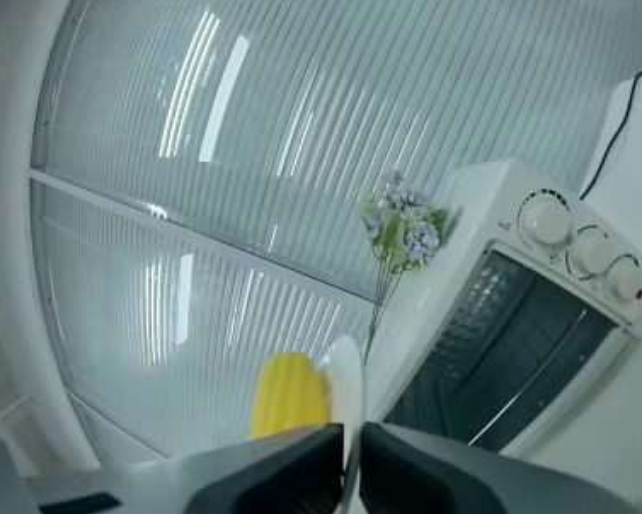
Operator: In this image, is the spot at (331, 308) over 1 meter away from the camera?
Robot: no
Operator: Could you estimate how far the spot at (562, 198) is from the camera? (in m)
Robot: 0.173 meters
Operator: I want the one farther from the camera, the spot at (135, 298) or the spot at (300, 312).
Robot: the spot at (135, 298)
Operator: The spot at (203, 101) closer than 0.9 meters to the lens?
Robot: yes
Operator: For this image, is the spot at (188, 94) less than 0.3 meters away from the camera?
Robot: no
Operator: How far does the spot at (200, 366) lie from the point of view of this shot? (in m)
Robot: 0.721 meters
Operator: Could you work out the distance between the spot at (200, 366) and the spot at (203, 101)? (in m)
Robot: 0.720 meters
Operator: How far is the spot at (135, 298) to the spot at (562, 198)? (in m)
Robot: 0.978 meters
